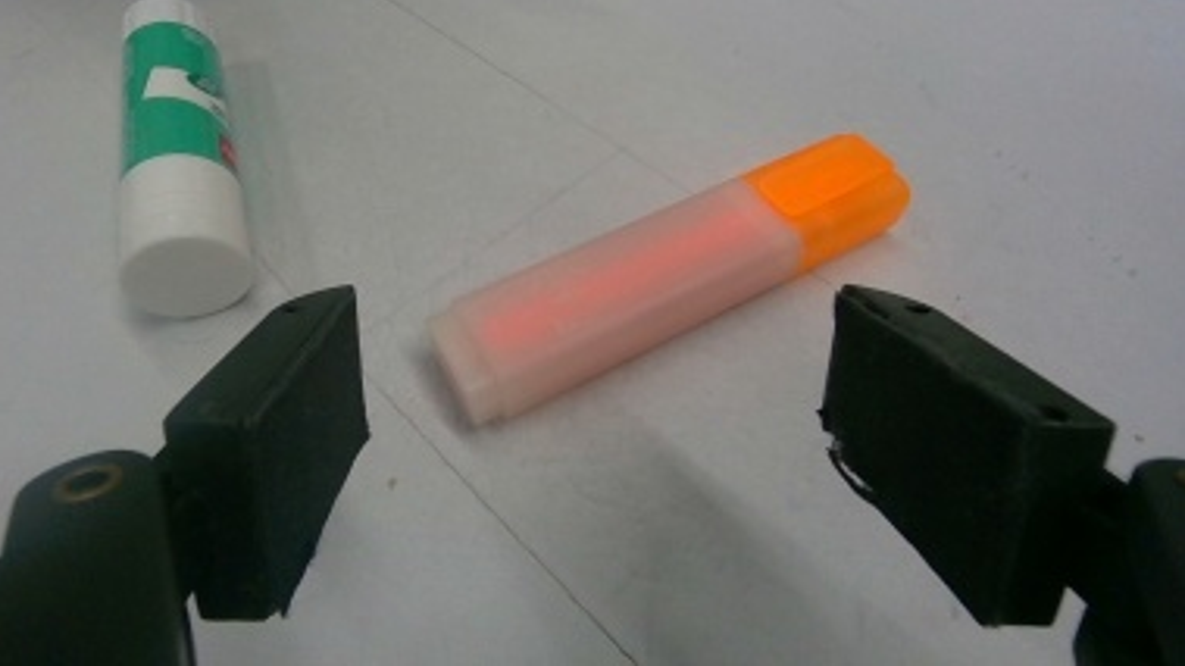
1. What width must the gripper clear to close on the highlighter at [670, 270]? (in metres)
I'd estimate 0.03 m.
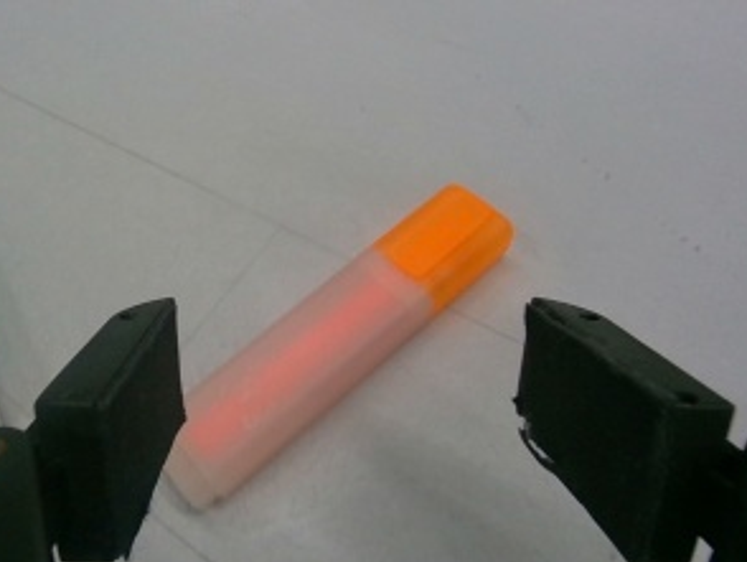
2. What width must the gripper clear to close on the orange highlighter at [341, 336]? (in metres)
I'd estimate 0.03 m.
